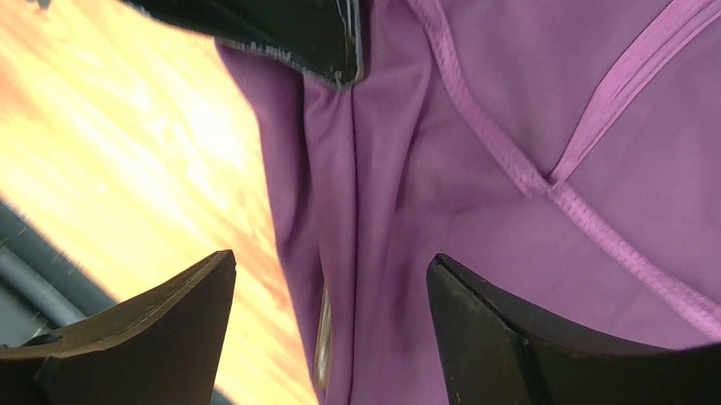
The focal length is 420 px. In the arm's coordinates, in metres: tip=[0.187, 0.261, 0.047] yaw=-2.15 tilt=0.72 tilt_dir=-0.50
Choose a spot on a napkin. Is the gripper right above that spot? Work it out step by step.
Napkin: pixel (505, 129)
Where the gripper would land: (335, 241)
Error right in the picture ≈ 0.069 m
Error up in the picture ≈ 0.048 m
Picture right, in the arm's axes = (cos(yaw), sin(yaw)) = (cos(-2.15), sin(-2.15)) = (-0.547, -0.837)
Picture up, in the arm's axes = (-sin(yaw), cos(yaw)) = (0.837, -0.547)
Move = error right × picture right + error up × picture up = 0.069 × (-0.547, -0.837) + 0.048 × (0.837, -0.547) = (0.002, -0.084) m
Goal = tip + move = (0.187, 0.261) + (0.002, -0.084) = (0.189, 0.177) m
Distance to move = √(0.002² + (-0.084)²) = 0.084 m
Lined up (within 0.02 m)? 0.084 ≥ 0.02, so no
